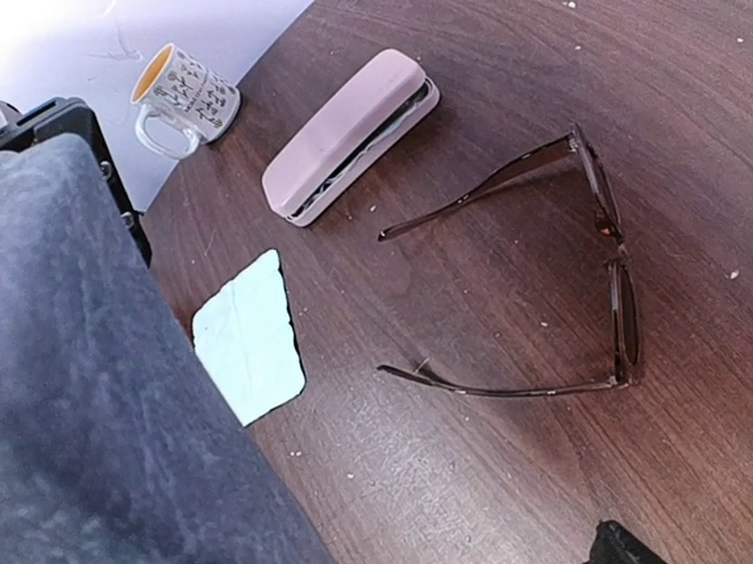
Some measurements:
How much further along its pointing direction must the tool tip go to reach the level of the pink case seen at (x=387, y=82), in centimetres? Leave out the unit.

29.1

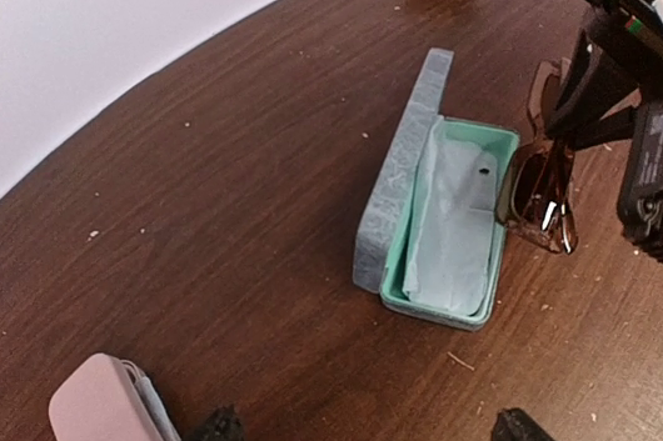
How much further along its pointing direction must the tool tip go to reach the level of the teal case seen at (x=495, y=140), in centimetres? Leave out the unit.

24.6

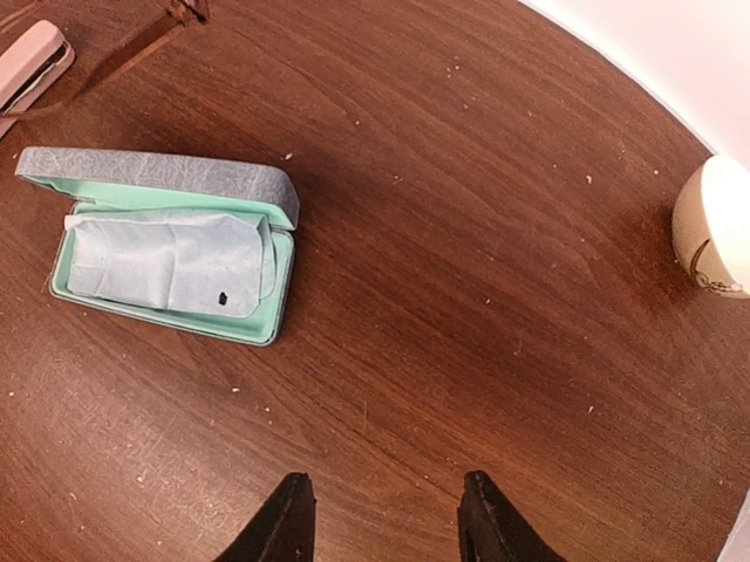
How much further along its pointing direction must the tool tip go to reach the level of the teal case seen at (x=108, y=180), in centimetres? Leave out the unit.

9.2

